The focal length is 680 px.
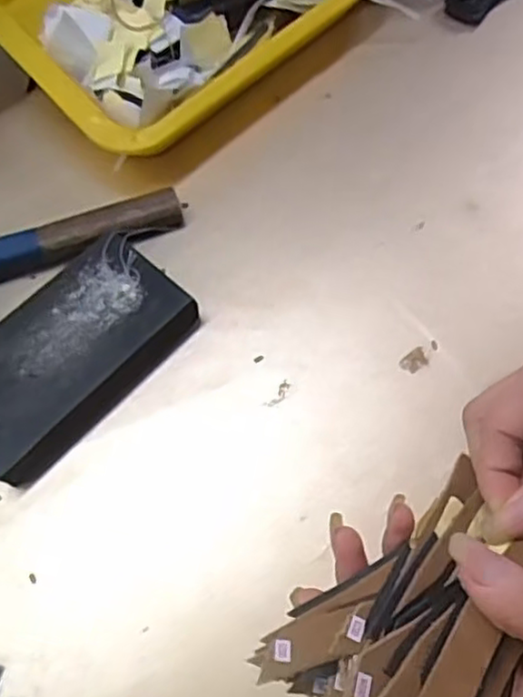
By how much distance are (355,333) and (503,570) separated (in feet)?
0.749

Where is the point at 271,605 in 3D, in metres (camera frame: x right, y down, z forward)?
(0.006, 0.141, 0.355)

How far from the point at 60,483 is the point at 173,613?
0.104 m

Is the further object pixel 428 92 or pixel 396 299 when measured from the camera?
pixel 428 92

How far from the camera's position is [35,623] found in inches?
14.48

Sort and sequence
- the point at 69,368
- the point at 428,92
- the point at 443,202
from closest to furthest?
the point at 69,368 → the point at 443,202 → the point at 428,92

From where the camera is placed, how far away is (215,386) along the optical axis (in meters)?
0.422

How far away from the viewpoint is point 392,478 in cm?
37.5

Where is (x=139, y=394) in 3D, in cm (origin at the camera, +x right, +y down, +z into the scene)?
(-7.3, 3.2, 42.7)

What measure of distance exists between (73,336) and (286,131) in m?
0.209

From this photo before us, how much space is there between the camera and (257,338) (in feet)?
1.414

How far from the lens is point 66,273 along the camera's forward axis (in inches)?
17.62

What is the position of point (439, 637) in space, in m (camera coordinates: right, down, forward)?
(0.058, 0.094, 0.206)

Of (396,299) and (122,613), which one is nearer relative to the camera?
(122,613)

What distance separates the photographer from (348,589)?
0.820 ft

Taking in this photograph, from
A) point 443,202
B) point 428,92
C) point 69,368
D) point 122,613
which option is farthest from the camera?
point 428,92

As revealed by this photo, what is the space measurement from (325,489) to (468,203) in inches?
8.63

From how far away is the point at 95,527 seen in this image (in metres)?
0.389

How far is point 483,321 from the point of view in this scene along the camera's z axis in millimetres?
417

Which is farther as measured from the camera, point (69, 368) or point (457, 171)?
point (457, 171)

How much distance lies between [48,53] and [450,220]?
0.289 metres

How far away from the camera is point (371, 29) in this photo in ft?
1.737

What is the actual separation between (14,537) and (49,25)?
34.0cm
